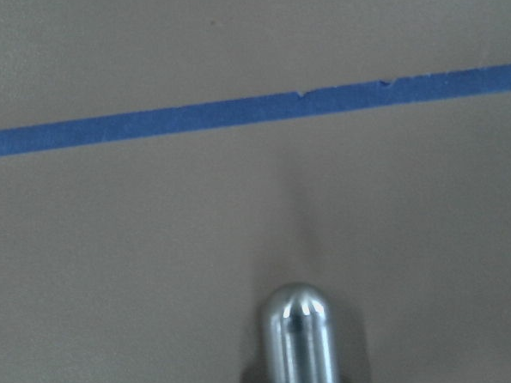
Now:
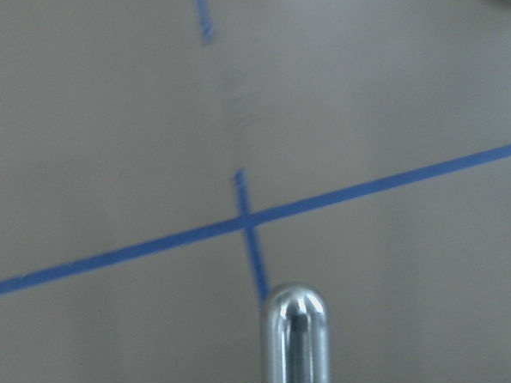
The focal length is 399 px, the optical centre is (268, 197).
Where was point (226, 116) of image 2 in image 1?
out of view
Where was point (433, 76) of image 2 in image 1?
out of view
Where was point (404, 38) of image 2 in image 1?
out of view
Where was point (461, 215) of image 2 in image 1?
out of view
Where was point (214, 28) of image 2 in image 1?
out of view
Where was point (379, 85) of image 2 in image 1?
out of view
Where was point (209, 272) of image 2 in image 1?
out of view
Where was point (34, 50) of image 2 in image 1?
out of view
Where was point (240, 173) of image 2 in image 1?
out of view
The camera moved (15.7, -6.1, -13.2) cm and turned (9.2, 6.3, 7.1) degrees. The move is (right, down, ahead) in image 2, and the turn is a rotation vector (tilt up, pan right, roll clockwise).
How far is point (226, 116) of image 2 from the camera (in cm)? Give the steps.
In image 1: out of view, so can't triangulate
Estimated depth ≈ 31.1 cm
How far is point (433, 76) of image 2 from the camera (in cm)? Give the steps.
In image 1: out of view, so can't triangulate
Estimated depth ≈ 33.1 cm
